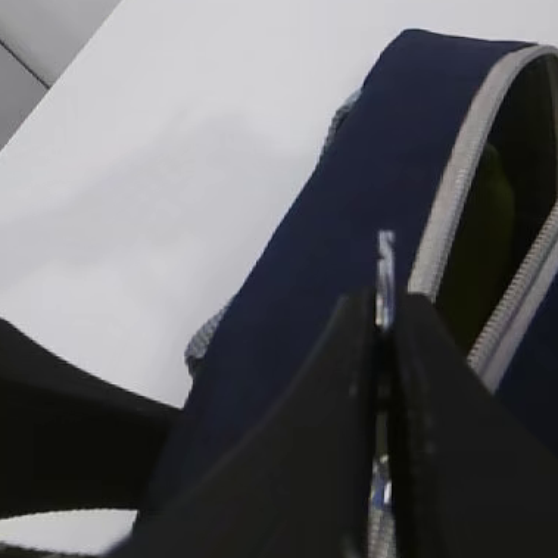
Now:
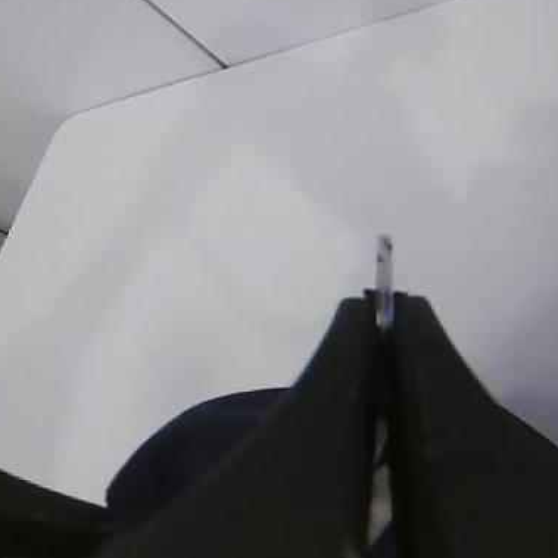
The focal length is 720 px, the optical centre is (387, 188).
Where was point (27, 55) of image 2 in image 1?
out of view
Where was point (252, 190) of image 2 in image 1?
[327, 80]
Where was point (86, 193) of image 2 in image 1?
[157, 46]
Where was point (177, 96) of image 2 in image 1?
out of view
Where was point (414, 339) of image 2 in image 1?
on the gripper
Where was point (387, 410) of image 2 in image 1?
on the gripper
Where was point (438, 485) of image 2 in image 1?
on the gripper
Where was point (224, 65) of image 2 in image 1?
out of view
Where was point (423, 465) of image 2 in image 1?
on the gripper
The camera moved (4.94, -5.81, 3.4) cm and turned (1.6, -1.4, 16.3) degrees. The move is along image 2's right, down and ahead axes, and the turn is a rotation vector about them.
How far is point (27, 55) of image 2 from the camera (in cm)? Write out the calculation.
Match in image 1: out of view, so can't triangulate
Depth by eye: about 70.5 cm
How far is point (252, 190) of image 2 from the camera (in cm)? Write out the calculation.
Match in image 1: (327, 80)
Lens distortion: small
Corrected for the turn = (327, 80) rotated by (-1.6, 1.4, -16.3) degrees = (320, 119)
Shift in y = 119 - 190 = -71 px
Pixels from centre = 119 - 188 = -69 px
Depth = (focal length * move down - pixels from centre * move ahead) / shift = (720 * (-5.81) - (-69) * 3.4) / (-71) = (-4183.2 - (-234.6)) / (-71) = -3948.6 / (-71) = 55.6 cm
